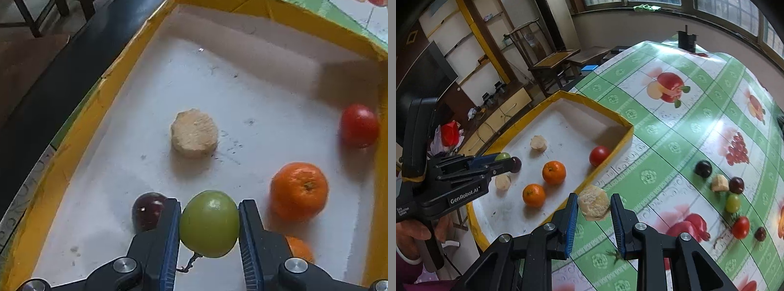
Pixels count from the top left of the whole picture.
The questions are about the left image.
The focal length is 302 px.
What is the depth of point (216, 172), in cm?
19.2
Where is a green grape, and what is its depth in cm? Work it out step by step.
Location: (209, 223)
Edge pixels: (209, 258), (209, 189)
Apparent size = 258 - 189 = 69 px
True size ≈ 2.7 cm
Distance from the camera = focal length · true size / apparent size = 302 · 2.7 / 69 = 11.8 cm
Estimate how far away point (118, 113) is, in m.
0.200
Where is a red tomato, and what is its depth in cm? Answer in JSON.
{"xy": [359, 126], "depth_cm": 19.1}
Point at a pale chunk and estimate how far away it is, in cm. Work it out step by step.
Location: (194, 131)
Edge pixels: (194, 108), (194, 158)
Apparent size = 158 - 108 = 50 px
True size ≈ 3.1 cm
Distance from the camera = focal length · true size / apparent size = 302 · 3.1 / 50 = 18.7 cm
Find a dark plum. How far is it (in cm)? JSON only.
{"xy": [149, 210], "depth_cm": 15.4}
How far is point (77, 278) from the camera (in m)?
0.154
